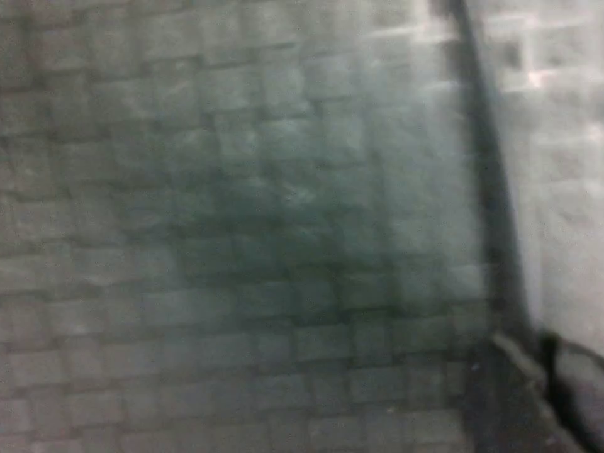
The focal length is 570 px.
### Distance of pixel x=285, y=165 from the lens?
About 11.5 cm from the camera.

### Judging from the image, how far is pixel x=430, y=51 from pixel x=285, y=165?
Just about 3.5 cm.

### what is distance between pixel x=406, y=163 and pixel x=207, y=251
Straight line: 4.5 cm.

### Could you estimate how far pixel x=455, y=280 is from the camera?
Pixel x=455, y=280 sits about 11.7 cm away.

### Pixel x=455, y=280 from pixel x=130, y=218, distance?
It's about 6.8 cm.

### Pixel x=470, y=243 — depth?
Close to 11.6 cm.

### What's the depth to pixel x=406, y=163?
It's about 11.3 cm away.

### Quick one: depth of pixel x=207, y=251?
11.9 cm or so.

